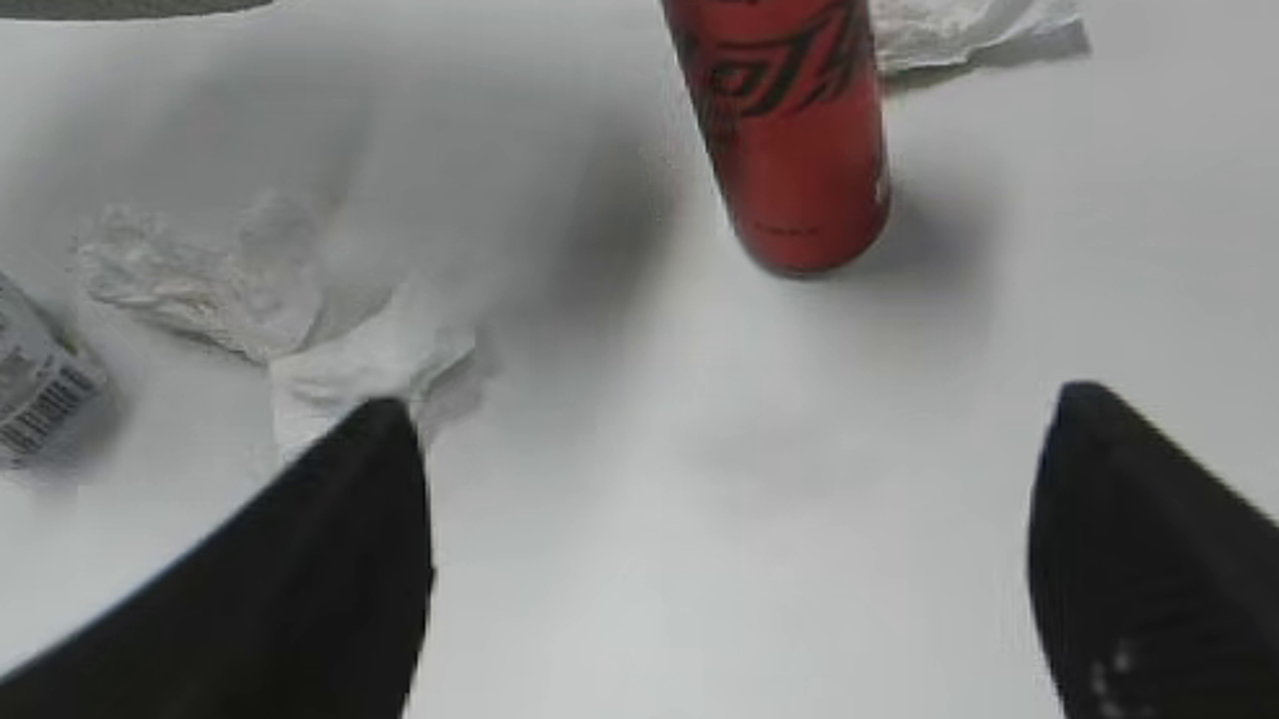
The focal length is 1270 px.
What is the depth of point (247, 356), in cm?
43.0
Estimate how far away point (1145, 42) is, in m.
0.44
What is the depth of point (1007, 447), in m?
0.37
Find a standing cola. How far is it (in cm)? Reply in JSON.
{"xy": [769, 45], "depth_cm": 32.0}
